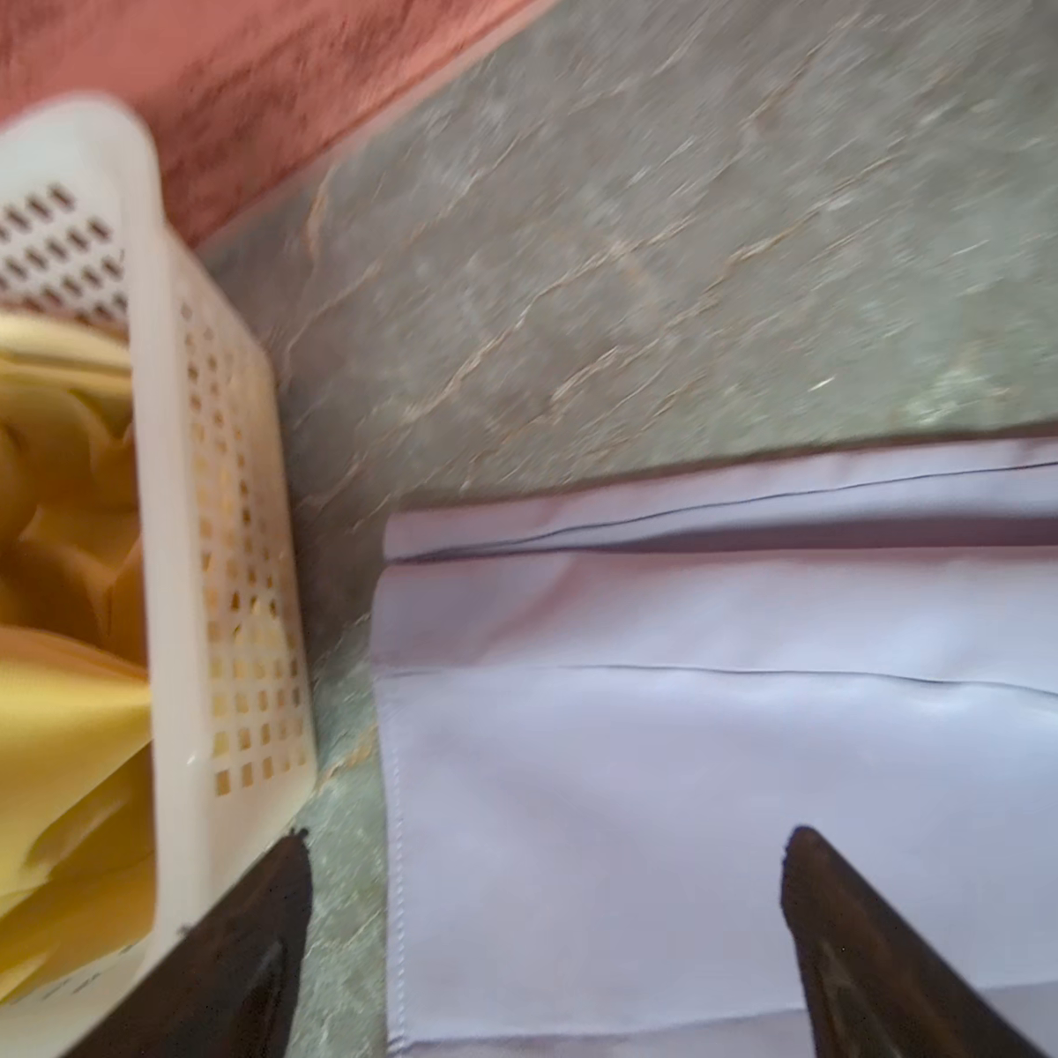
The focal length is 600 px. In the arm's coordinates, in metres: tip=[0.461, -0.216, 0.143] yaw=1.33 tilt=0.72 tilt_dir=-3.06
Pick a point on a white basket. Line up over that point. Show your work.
White basket: pixel (33, 222)
Going straight down, the gripper lands at: (642, 747)
Error right in the image: about -0.206 m
Error up in the image: about 0.178 m
Image right, in the arm's axes = (cos(yaw), sin(yaw)) = (cos(1.33), sin(1.33)) = (0.238, 0.971)
Image up, in the arm's axes = (-sin(yaw), cos(yaw)) = (-0.971, 0.238)
Move = error right * image right + error up * image up = -0.206 * (0.238, 0.971) + 0.178 * (-0.971, 0.238) = (-0.222, -0.158) m
New position = tip + move = (0.461, -0.216) + (-0.222, -0.158) = (0.239, -0.374) m
Distance to move = sqrt((-0.222)^2 + (-0.158)^2) = 0.272 m
Already lined up (within 0.02 m)? 0.272 >= 0.02, so no
